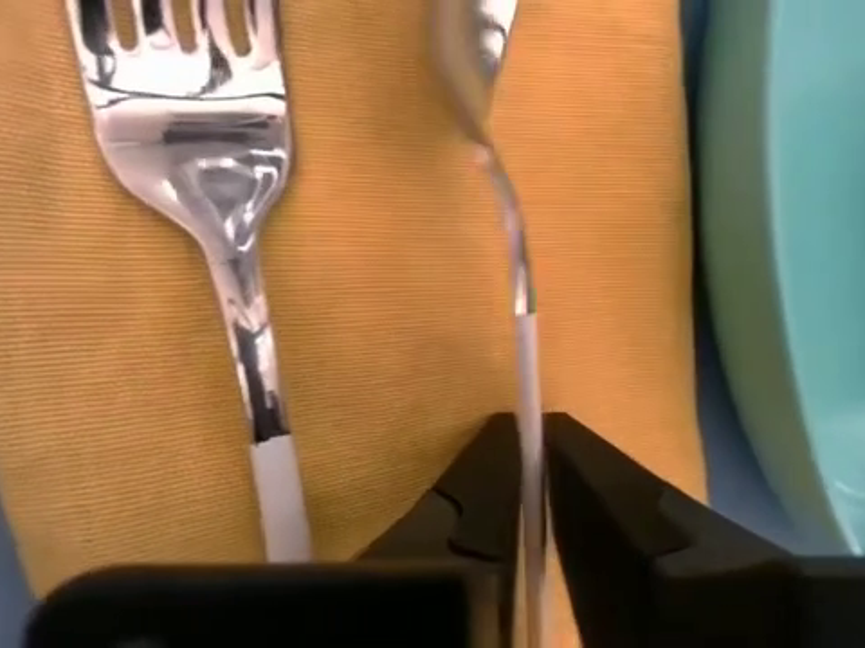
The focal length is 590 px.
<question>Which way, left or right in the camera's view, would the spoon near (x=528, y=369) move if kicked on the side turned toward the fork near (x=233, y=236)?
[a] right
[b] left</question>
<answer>a</answer>
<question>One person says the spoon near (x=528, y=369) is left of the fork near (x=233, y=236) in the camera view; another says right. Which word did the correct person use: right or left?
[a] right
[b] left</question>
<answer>a</answer>
